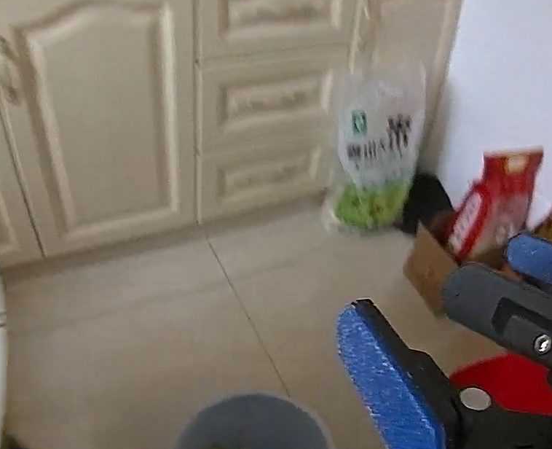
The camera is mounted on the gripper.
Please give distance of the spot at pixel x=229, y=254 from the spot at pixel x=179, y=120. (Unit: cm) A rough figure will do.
41

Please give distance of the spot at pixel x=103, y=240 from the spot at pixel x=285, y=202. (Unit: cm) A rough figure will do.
54

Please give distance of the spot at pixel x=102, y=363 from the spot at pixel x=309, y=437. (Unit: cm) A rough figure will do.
48

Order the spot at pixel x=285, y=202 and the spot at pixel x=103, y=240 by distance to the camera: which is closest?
spot at pixel x=103, y=240

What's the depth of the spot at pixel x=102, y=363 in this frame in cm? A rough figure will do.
91

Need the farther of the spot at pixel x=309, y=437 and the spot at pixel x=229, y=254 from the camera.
spot at pixel x=229, y=254

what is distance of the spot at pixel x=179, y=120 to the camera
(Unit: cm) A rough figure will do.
96

